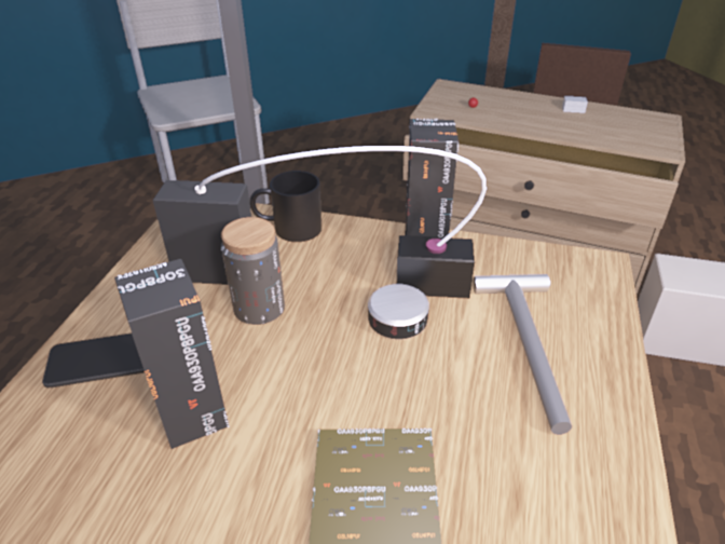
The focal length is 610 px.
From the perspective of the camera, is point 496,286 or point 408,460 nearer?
point 408,460

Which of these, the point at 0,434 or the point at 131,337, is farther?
the point at 131,337

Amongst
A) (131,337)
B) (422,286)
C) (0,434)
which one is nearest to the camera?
(0,434)

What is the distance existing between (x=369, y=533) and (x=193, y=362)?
25.0 cm

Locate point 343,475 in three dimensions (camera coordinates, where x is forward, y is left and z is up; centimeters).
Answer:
(66.2, 2.0, -22.0)

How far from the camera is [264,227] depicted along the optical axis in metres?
0.806

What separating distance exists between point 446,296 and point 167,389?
0.421 meters

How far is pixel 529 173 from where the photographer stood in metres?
1.631

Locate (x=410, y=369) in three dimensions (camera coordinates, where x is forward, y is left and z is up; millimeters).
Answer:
(795, -63, -127)

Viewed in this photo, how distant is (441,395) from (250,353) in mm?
259

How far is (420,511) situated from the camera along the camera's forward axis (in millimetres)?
628

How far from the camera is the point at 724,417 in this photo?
6.125ft

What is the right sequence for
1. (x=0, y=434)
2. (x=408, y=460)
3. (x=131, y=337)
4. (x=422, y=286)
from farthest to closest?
(x=422, y=286)
(x=131, y=337)
(x=0, y=434)
(x=408, y=460)

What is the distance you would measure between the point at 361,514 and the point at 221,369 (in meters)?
0.278

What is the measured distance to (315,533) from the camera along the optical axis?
2.006 feet

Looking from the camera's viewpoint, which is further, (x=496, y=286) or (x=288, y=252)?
(x=288, y=252)

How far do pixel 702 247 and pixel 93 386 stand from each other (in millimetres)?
2544

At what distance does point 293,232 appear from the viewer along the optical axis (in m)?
1.002

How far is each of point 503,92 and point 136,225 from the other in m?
1.670

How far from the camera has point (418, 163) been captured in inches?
33.67

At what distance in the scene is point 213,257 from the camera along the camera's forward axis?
0.897m

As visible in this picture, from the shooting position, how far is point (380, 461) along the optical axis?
2.212ft

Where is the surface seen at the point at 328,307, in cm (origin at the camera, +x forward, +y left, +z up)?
(89.1, 4.9, -5.1)
